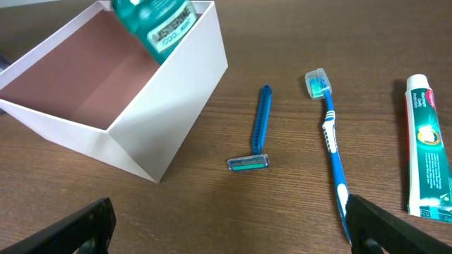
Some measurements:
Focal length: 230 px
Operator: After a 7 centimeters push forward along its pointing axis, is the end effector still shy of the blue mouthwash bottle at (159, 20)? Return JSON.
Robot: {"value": true}
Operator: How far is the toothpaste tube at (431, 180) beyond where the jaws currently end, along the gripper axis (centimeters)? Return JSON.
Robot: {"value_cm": 7.0}
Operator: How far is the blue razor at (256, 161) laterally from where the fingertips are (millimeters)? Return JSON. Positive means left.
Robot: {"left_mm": -30}
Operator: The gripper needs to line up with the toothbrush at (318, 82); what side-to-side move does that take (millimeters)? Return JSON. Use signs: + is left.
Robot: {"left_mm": -106}
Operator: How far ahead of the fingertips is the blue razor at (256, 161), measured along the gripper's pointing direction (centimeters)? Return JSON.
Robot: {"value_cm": 11.1}
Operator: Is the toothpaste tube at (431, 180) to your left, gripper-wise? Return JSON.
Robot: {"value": false}
